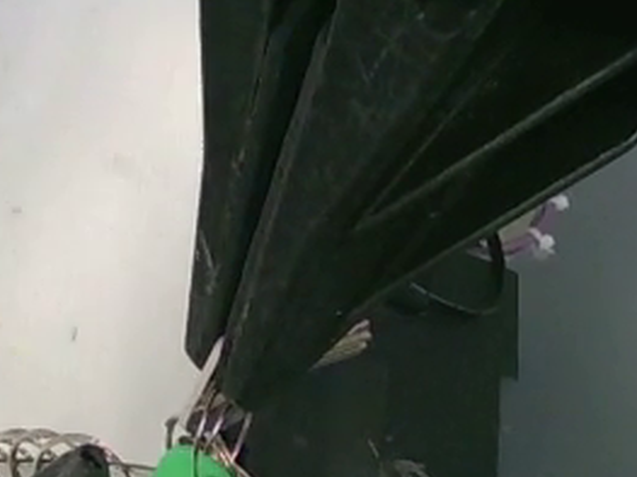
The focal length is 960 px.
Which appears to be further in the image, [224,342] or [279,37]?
[224,342]

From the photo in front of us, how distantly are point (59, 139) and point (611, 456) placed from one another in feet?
1.04

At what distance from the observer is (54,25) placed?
0.45 metres

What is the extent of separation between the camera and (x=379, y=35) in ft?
0.35

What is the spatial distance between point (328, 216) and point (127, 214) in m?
0.30

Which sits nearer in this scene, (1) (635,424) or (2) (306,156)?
(2) (306,156)

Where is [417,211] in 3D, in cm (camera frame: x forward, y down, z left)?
(14.6, -0.4, -1.5)

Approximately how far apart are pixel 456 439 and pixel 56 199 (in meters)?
0.21

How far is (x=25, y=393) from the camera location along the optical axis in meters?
0.35

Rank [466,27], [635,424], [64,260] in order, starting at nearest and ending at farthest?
[466,27]
[64,260]
[635,424]

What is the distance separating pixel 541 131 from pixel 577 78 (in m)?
0.02

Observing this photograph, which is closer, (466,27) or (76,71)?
(466,27)

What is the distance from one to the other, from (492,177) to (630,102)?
0.074 feet

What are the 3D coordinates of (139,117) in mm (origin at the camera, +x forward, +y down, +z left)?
(447, -55, 83)

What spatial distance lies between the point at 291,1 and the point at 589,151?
0.06m

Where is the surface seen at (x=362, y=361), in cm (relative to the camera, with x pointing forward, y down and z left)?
(44.1, 5.8, -2.0)

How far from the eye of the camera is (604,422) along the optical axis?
500 mm

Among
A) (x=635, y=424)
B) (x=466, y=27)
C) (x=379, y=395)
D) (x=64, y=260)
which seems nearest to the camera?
(x=466, y=27)

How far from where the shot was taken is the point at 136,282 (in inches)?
15.88

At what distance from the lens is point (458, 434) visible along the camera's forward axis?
0.45 m

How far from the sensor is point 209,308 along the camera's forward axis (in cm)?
14.6

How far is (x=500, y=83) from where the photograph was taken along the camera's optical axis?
13.4 centimetres

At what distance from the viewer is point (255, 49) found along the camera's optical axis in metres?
0.12
